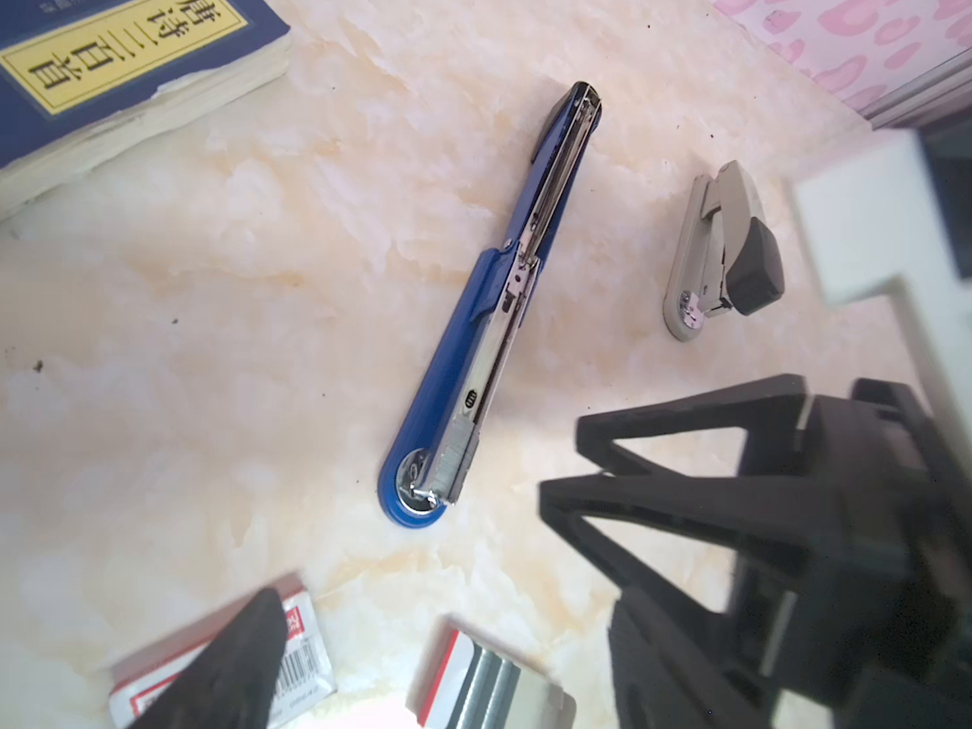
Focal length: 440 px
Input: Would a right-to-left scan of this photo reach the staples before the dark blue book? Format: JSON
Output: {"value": "yes"}
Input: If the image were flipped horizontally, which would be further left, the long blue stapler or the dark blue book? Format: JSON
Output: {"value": "the long blue stapler"}
